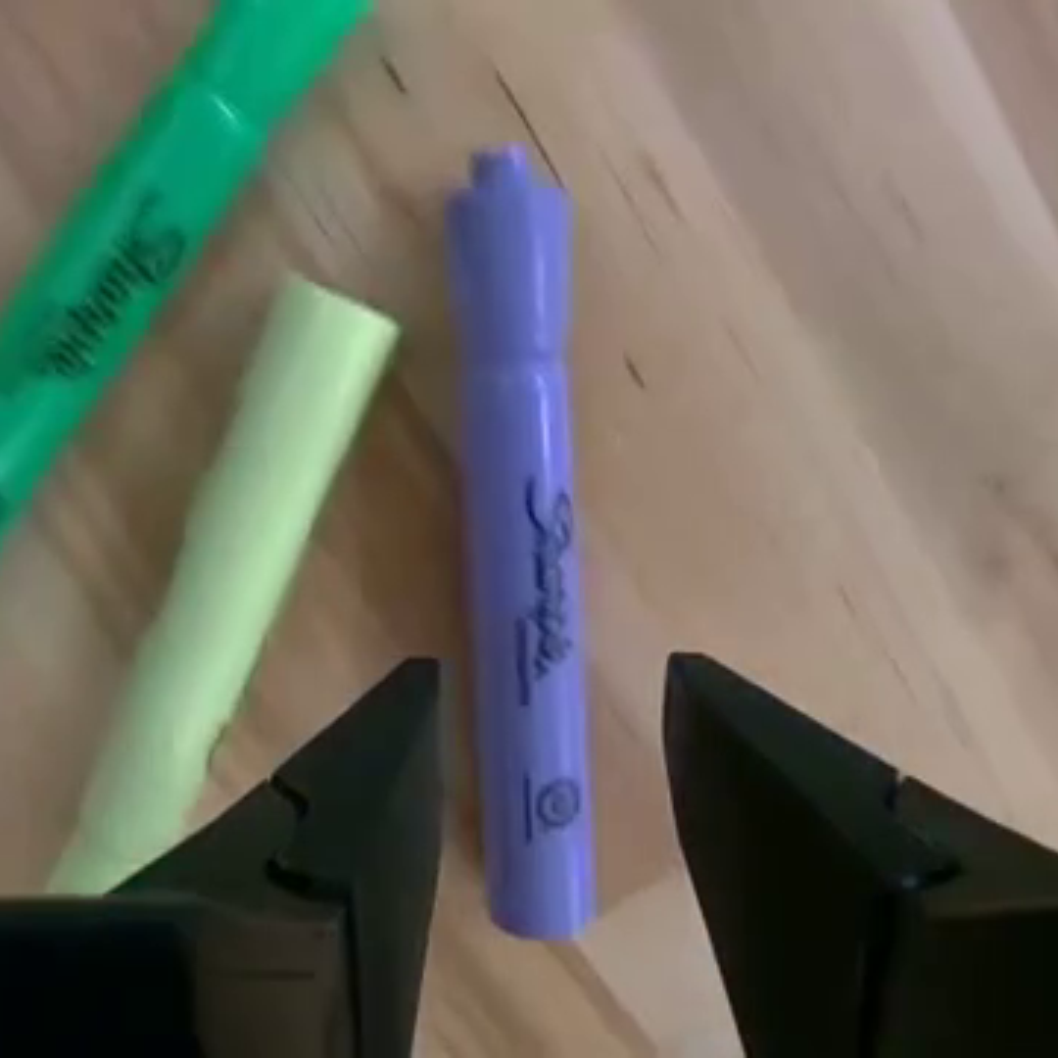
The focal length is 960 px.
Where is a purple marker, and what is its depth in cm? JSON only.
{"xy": [521, 512], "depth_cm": 14.8}
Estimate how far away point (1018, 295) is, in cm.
16.6
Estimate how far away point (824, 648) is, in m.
0.177
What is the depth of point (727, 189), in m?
0.157
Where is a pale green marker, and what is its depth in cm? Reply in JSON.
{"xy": [224, 601], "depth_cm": 14.4}
